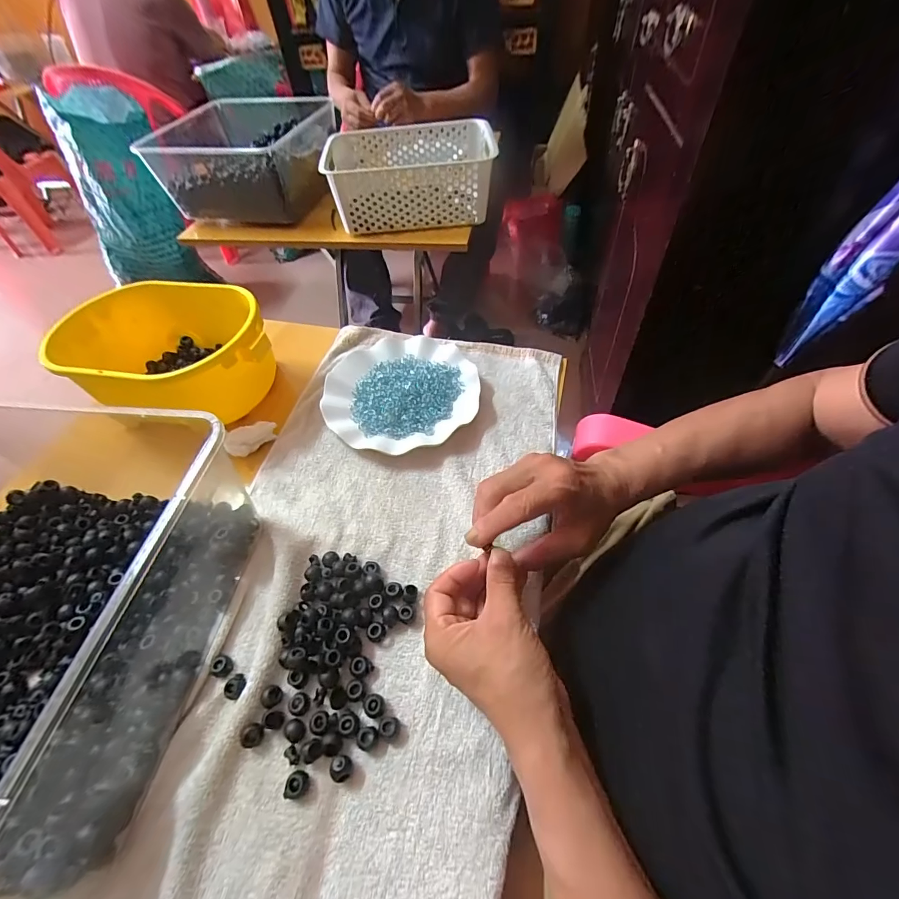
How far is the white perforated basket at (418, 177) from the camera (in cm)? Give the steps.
Opposite edges: (317, 167), (498, 152)
Physical size ≈ 35.1 cm
Size in pixels = sqrt((498 - 317)^2 + (167 - 152)^2) = 182 px
Focal length ≈ 410 px
Distance from the camera = focal length * physical size / size in pixels = 410 * 35.1 / 182 = 79.1 cm
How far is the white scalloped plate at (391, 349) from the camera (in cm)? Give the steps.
Opposite edges: (321, 394), (480, 394)
Physical size ≈ 19.1 cm
Size in pixels = 480 - 321 = 159 px
Distance from the camera = focal length * physical size / size in pixels = 410 * 19.1 / 159 = 49.3 cm
